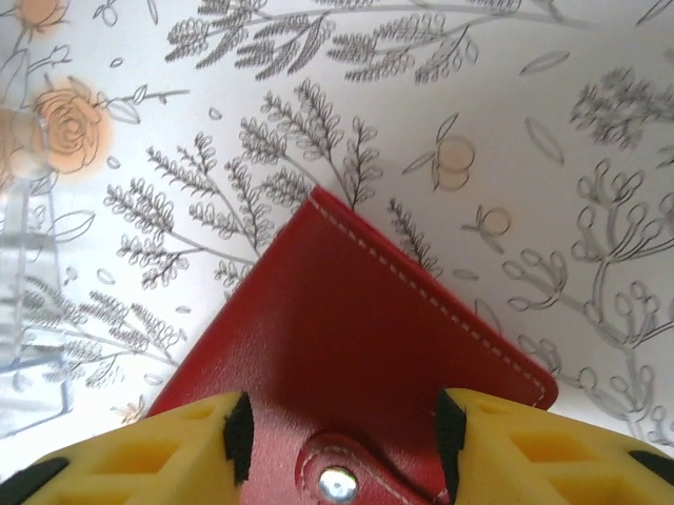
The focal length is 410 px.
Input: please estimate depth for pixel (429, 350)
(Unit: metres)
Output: 0.102
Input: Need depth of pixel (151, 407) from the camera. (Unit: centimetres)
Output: 12.6
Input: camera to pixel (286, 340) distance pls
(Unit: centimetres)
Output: 10.8
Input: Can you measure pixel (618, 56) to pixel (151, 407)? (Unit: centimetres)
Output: 15.9
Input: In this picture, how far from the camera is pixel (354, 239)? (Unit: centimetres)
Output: 10.1
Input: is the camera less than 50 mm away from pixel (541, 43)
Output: no
